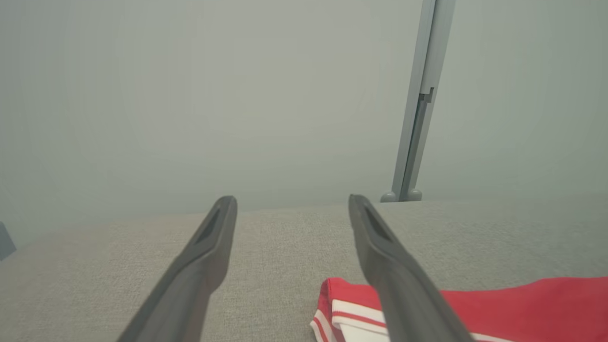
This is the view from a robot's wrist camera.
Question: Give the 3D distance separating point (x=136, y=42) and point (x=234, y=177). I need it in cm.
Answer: Approximately 33.1 cm

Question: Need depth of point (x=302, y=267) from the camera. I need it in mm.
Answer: Approximately 282 mm

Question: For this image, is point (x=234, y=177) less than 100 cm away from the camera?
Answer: Yes

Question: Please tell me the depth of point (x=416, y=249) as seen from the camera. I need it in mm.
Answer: Approximately 311 mm

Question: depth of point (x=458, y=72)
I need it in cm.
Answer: Approximately 65.8 cm

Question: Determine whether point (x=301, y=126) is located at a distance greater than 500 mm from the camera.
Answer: Yes

